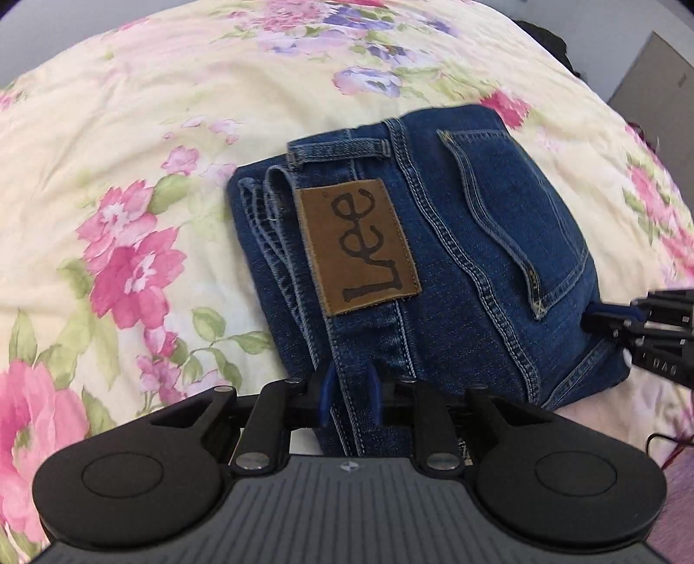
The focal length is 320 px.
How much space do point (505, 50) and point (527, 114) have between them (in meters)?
0.277

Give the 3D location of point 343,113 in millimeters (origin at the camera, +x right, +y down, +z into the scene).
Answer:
(-5, -156, 257)

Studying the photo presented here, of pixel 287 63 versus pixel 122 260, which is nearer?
pixel 122 260

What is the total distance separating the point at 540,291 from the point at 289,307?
0.526 feet

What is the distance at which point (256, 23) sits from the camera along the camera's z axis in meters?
0.345

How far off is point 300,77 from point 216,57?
12.6cm

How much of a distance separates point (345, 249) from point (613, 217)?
33.0cm

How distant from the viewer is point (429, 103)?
0.289 metres

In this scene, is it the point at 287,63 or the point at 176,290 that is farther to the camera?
the point at 287,63

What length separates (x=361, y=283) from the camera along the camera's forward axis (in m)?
0.170

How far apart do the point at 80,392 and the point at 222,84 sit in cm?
30.3

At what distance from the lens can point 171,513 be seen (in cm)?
4.1

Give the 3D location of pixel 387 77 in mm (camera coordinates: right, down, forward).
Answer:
(42, -233, 299)

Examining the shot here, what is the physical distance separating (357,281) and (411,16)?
58.3 centimetres

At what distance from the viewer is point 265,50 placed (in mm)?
301

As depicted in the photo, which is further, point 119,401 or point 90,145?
point 90,145

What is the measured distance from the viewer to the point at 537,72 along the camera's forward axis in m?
0.414

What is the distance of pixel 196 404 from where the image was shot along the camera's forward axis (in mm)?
79

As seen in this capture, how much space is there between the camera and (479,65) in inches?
14.18

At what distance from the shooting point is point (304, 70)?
286mm

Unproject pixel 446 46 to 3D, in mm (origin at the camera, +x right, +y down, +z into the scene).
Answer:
(150, -373, 374)

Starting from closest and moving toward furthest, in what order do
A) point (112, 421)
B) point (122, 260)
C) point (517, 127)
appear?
point (112, 421), point (122, 260), point (517, 127)

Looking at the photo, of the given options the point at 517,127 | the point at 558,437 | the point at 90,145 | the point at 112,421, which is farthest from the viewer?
the point at 517,127
